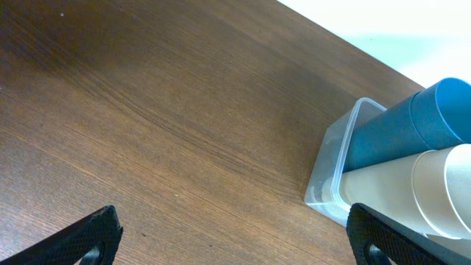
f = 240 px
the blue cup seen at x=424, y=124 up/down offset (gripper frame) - Down by 3.7cm.
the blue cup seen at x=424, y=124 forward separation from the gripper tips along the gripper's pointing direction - 17.3cm.
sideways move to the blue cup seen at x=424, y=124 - Right by 21.3cm.
